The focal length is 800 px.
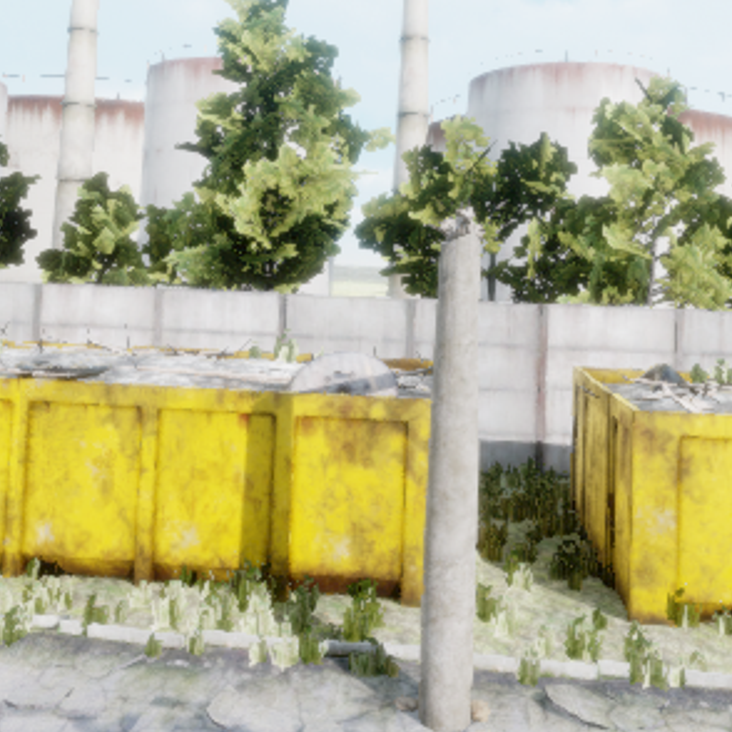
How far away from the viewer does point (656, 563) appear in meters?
10.5

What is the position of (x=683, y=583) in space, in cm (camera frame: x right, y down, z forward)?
(401, 265, 1058)

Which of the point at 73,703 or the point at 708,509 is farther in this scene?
the point at 708,509

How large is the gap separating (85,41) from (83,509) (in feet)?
146

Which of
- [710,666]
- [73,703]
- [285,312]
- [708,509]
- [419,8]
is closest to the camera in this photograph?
[73,703]

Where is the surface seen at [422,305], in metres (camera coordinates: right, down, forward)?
(1.24, -1.45, 17.63)

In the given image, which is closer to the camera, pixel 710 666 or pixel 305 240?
pixel 710 666

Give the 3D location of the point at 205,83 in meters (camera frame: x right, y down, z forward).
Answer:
(-9.92, -17.53, 47.06)

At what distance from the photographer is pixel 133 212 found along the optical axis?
100 ft

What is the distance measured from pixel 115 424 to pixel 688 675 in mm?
7553

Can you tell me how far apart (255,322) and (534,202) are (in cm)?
902

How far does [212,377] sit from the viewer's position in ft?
40.1

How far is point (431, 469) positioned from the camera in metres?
8.00

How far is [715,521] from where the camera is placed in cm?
1044

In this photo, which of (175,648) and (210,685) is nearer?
(210,685)

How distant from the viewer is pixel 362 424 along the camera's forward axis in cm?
1079

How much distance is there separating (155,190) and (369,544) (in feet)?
141

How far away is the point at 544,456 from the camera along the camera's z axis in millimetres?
17898

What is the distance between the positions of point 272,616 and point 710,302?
1335 centimetres

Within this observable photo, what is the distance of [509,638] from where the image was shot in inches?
398

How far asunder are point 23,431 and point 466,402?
660 cm

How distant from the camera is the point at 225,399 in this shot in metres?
10.9

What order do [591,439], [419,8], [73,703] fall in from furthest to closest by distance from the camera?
[419,8], [591,439], [73,703]
